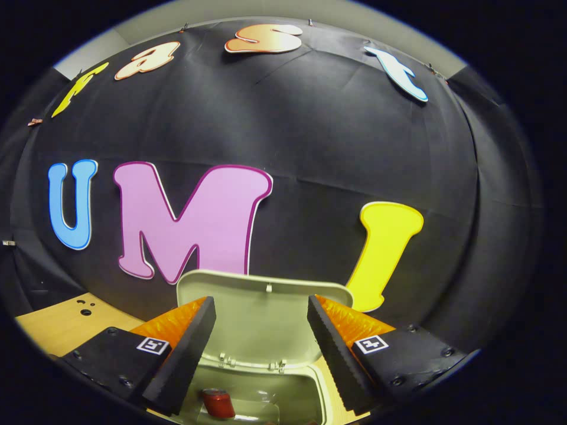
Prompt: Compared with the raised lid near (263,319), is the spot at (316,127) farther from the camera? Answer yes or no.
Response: yes

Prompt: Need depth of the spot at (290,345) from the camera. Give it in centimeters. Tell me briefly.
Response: I'd say 18.2 centimetres.

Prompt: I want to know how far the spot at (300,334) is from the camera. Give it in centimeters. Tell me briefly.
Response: About 18.1 centimetres.

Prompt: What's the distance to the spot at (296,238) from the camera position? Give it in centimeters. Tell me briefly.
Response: I'd estimate 33.6 centimetres.

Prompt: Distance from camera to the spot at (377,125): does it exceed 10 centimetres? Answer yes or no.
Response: yes

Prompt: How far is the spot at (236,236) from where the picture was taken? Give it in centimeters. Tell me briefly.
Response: I'd estimate 32.8 centimetres.

